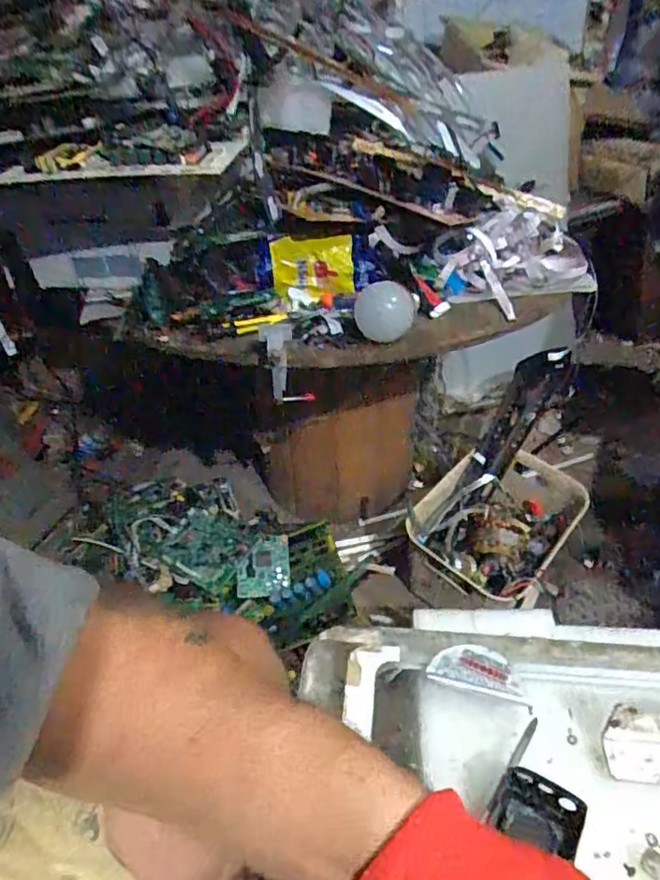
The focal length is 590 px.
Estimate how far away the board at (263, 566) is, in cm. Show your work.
Endpoints: (263, 537), (263, 598)
Physical size ≈ 9.5 cm
Size in the image = 598 − 537 = 61 px
Distance = focal length × physical size / size in the image = 590 × 9.5 / 61 = 91.9 cm
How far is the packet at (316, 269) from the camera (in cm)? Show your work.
Endpoints: (269, 268), (375, 264)
Physical size ≈ 12.8 cm
Size in the image = √((375 − 269)² + (268 − 264)²) = 106 px
Distance = focal length × physical size / size in the image = 590 × 12.8 / 106 = 71.2 cm
